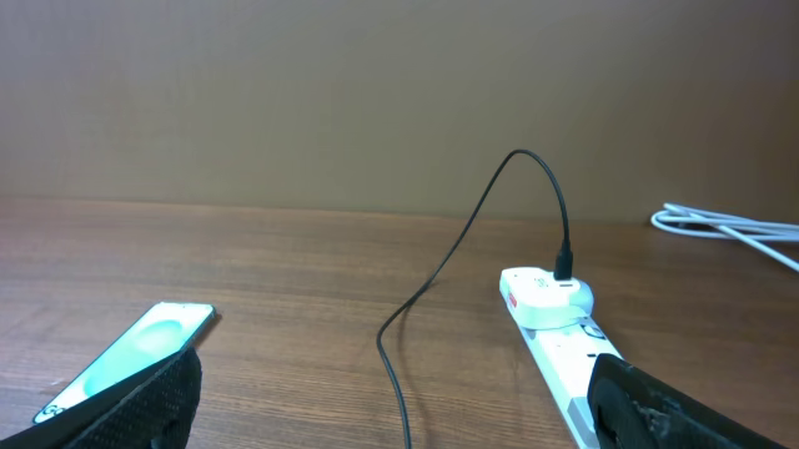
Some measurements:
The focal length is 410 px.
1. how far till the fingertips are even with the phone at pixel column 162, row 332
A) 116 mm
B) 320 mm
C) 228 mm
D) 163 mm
C) 228 mm
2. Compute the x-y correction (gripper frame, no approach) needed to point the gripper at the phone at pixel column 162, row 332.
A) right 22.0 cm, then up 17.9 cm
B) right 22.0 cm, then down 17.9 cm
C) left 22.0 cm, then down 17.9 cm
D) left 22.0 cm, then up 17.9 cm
C) left 22.0 cm, then down 17.9 cm
